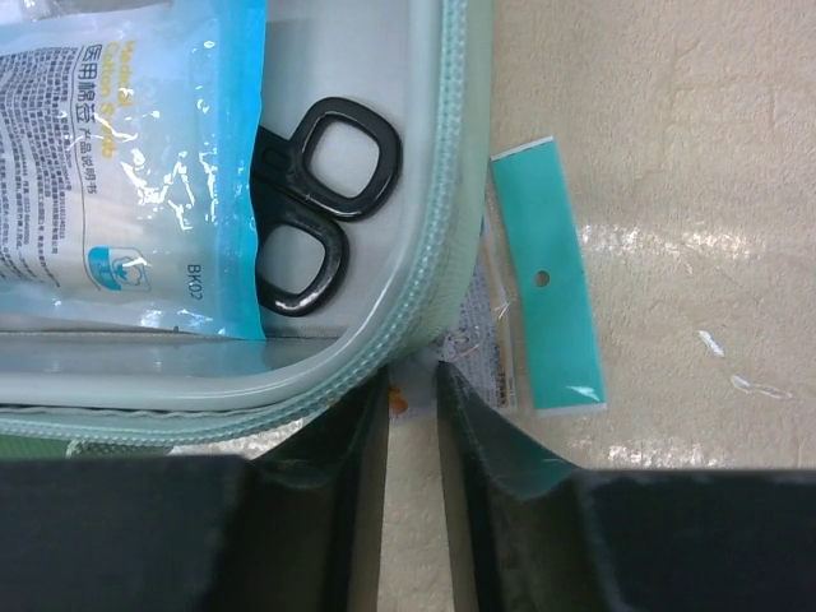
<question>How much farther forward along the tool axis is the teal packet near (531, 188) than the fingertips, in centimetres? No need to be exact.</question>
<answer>approx. 5 centimetres</answer>
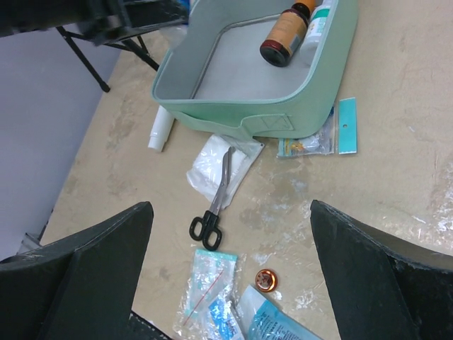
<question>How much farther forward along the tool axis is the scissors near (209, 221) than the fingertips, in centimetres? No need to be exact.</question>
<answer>approx. 12 centimetres</answer>
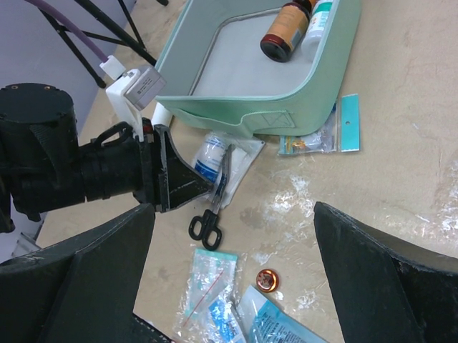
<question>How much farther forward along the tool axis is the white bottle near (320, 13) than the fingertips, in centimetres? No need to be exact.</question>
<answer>approx. 29 centimetres</answer>
